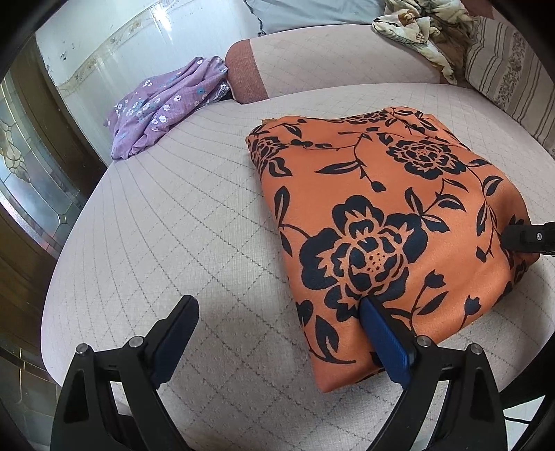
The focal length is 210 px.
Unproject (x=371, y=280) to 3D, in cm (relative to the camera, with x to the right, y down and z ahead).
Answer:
(5.1, 2.3, 10.4)

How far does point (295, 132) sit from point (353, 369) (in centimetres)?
21.9

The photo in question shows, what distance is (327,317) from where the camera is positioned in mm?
101

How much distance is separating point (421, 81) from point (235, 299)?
0.808 metres

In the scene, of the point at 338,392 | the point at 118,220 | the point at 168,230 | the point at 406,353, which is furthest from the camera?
the point at 118,220

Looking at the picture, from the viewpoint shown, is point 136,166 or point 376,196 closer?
point 376,196

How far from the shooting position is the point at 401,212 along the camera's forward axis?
0.118 m

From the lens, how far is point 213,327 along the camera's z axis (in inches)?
6.08

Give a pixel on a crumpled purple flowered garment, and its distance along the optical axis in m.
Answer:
(162, 107), 0.463 m

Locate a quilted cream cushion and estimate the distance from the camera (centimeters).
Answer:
(166,226), 24.9 centimeters

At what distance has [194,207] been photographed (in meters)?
0.258

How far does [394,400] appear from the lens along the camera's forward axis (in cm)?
9.2

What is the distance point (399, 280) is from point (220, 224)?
0.590 feet

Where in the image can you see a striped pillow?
(513,76)

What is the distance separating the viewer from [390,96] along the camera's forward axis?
358mm

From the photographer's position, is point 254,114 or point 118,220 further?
point 254,114

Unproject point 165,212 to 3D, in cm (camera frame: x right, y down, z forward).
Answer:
(-15.6, -3.4, 27.1)

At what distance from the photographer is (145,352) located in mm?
61

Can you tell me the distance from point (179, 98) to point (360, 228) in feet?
2.028

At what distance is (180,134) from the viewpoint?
46.8 centimetres
